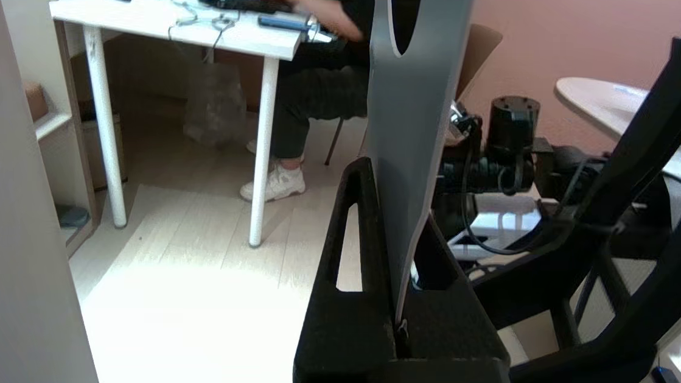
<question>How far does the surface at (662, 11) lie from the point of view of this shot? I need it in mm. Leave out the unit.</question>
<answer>1835</answer>
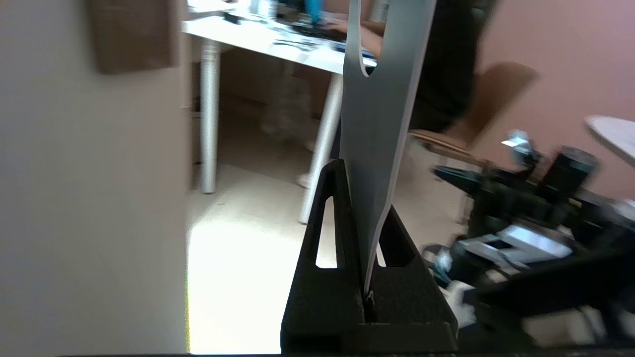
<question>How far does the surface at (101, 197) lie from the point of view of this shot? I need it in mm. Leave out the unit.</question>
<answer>341</answer>
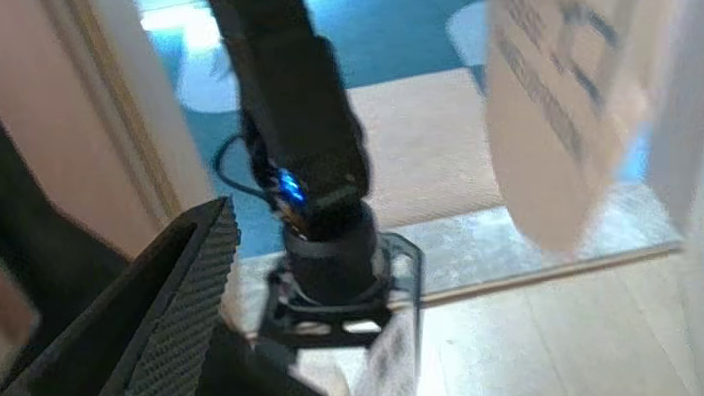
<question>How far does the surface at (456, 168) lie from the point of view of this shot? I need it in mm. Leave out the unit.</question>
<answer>1537</answer>
